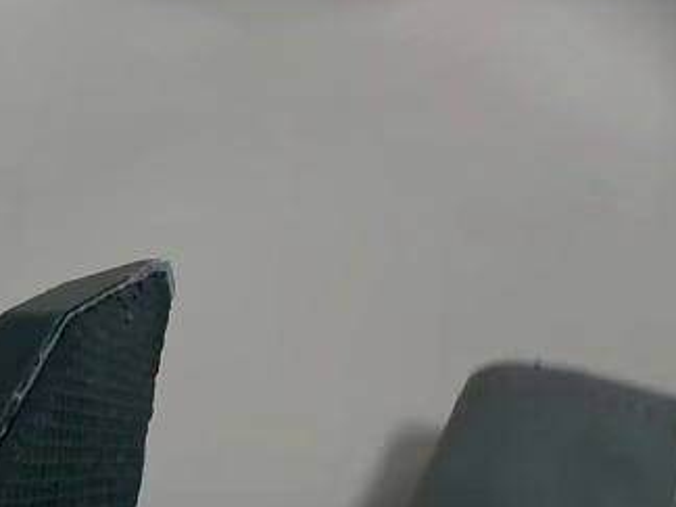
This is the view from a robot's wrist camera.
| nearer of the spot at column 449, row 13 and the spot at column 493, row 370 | The spot at column 493, row 370 |
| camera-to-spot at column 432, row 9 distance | 29.1 centimetres |
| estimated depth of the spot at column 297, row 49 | 28.1 centimetres |
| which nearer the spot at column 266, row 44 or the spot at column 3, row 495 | The spot at column 3, row 495 |
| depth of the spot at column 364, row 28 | 28.7 centimetres |
